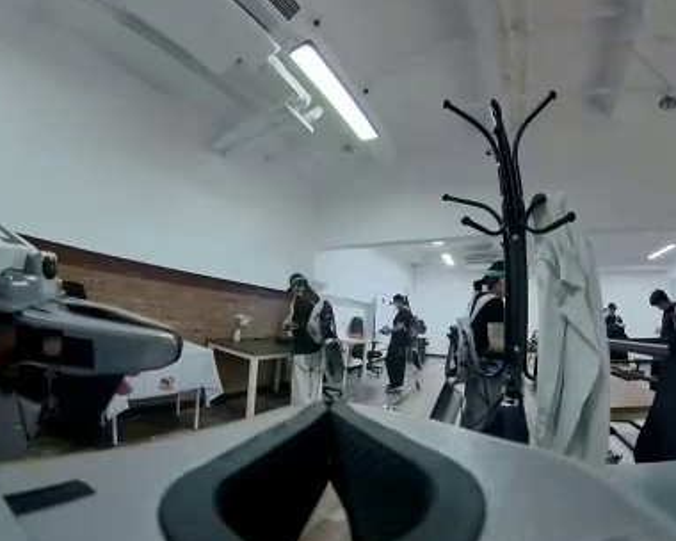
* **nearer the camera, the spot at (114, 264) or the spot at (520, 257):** The spot at (520, 257).
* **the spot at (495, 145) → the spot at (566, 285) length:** 1.2 feet.
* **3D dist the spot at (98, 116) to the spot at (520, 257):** 10.1 feet.
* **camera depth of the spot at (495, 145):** 1.9 feet.
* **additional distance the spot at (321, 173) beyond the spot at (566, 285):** 11.3 feet.
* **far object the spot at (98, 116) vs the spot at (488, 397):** The spot at (98, 116).
